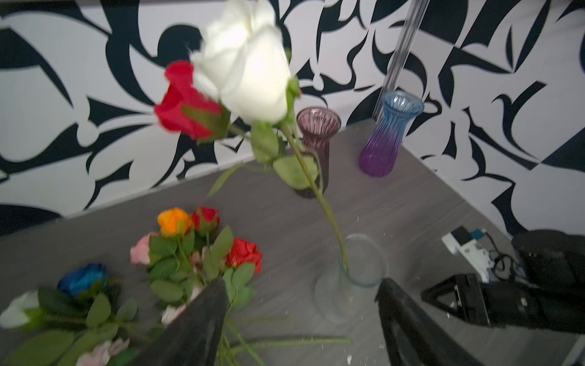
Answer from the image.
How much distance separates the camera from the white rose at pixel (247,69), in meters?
0.099 meters
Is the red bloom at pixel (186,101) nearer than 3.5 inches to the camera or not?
nope
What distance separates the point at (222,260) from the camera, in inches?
16.1 inches
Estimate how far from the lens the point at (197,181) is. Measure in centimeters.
58.8 centimeters
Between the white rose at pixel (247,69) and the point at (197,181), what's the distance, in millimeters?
563 millimeters
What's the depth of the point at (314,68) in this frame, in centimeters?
60.5 centimeters
